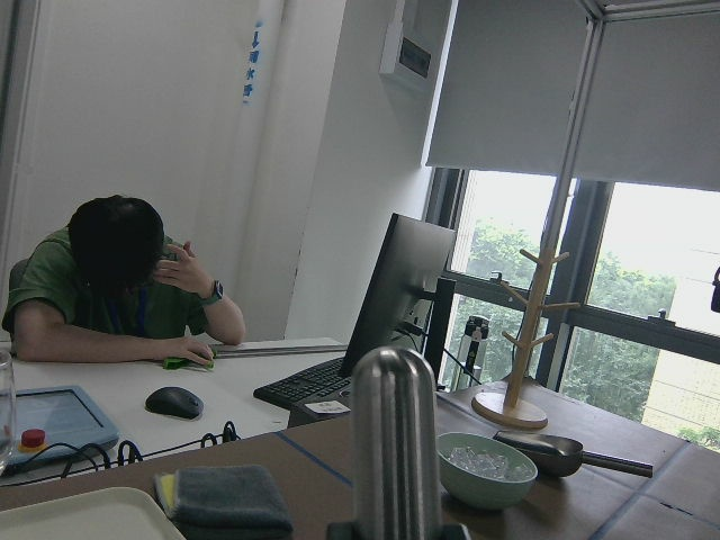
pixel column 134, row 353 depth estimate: 1.21 m
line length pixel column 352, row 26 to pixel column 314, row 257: 1.04 m
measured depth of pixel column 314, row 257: 2.42 m
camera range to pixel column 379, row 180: 2.67 m
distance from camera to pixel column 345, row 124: 2.41 m
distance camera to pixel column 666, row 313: 2.42 m
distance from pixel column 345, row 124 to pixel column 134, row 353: 1.55 m
